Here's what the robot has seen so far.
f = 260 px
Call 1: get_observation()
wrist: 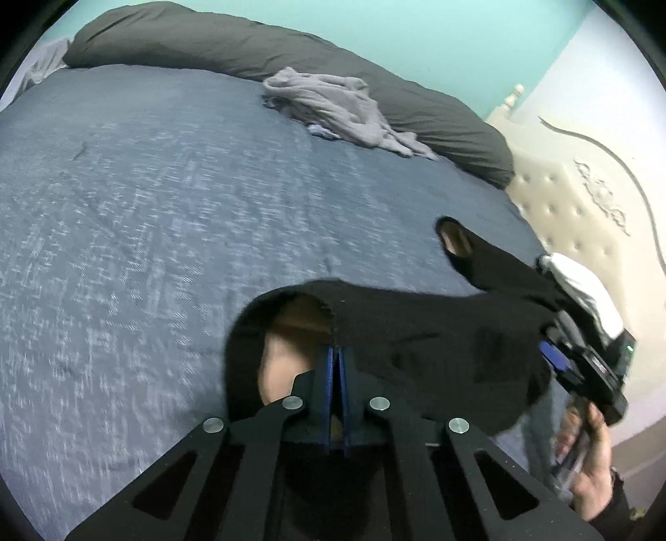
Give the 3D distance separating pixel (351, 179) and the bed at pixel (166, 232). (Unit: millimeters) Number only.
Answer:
296
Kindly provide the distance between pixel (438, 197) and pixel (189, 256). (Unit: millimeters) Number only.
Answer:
541
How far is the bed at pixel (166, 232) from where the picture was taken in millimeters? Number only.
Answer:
187
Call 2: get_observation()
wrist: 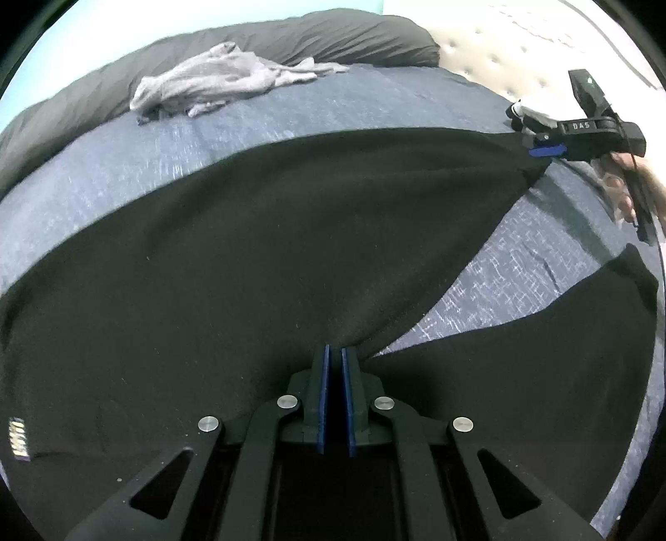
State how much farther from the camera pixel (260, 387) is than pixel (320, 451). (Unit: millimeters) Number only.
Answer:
46
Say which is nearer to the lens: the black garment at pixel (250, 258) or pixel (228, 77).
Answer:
black garment at pixel (250, 258)
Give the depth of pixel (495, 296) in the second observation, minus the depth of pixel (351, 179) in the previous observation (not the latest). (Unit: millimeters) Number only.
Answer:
-213
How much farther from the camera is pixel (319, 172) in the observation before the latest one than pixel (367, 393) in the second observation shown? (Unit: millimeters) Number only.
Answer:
271
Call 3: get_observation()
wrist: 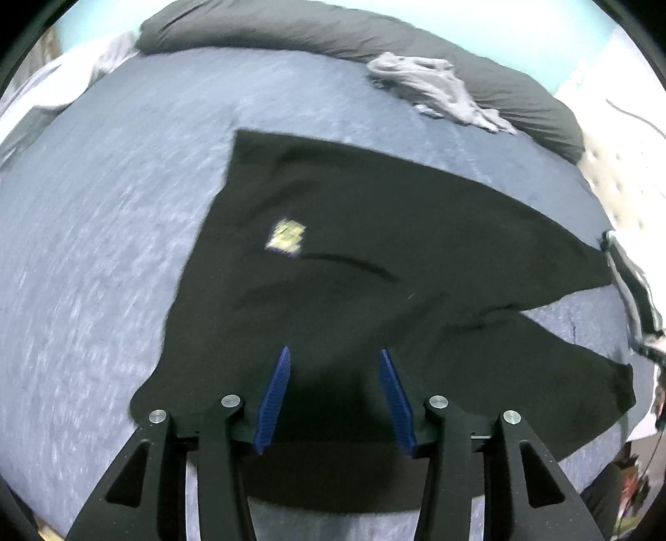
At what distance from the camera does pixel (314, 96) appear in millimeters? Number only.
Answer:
388
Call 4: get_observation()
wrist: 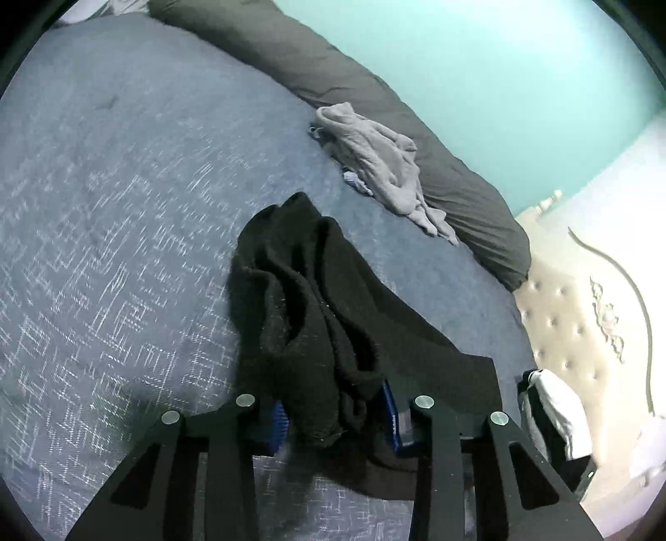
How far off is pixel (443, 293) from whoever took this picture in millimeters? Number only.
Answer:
498
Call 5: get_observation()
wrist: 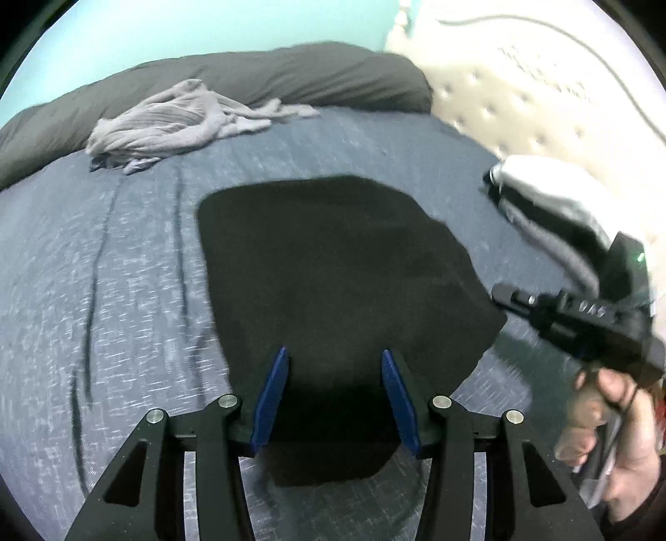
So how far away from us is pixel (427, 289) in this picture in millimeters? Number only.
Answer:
175
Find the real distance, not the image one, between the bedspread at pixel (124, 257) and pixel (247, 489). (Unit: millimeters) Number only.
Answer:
256
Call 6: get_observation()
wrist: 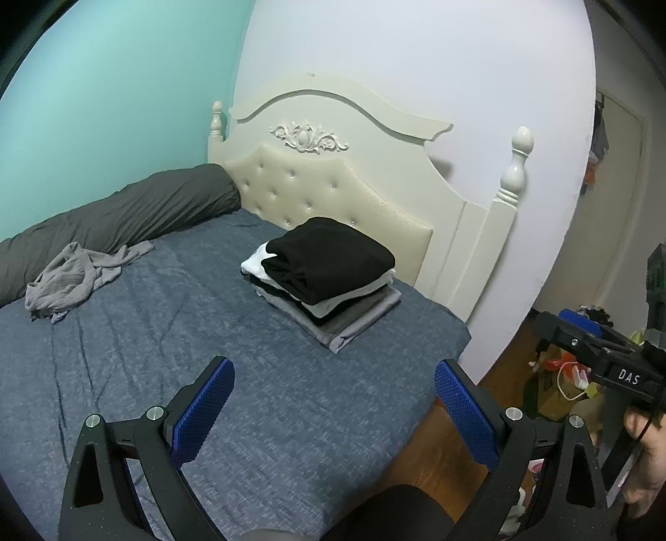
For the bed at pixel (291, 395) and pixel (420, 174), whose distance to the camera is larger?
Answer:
pixel (420, 174)
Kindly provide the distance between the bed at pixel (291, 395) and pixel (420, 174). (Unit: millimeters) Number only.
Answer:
621
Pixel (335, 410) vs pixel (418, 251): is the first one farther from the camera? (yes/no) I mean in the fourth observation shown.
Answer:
no
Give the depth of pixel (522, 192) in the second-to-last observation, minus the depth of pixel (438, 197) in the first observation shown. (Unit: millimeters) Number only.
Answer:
-187
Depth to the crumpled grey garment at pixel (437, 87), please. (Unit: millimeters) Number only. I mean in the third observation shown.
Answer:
453
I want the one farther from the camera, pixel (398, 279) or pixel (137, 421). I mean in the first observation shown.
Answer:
pixel (398, 279)
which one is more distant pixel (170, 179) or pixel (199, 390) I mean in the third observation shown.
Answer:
pixel (170, 179)
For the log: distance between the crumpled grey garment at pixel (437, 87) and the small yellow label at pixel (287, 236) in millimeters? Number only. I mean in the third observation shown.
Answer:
580
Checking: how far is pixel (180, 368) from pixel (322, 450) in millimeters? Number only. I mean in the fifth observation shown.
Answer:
121
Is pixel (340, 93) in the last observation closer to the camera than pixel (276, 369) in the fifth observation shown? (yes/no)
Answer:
no
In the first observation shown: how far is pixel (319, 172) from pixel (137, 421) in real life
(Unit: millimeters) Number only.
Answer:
370
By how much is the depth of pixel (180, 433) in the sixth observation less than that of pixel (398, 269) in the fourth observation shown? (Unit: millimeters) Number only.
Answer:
345
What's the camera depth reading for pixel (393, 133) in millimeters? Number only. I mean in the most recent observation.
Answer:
611
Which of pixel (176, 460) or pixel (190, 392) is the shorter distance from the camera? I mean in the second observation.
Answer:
pixel (176, 460)
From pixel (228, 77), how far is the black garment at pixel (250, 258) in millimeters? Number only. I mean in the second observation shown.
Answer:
469
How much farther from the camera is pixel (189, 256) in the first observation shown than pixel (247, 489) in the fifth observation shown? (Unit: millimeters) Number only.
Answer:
62
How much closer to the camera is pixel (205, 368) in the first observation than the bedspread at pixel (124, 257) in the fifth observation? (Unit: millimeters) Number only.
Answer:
59
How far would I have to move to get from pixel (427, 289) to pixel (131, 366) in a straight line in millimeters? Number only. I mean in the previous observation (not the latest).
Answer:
240
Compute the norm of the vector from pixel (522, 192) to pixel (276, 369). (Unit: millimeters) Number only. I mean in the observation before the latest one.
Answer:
495
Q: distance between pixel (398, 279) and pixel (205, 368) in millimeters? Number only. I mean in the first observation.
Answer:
227
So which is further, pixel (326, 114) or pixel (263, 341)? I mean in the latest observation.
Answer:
pixel (326, 114)
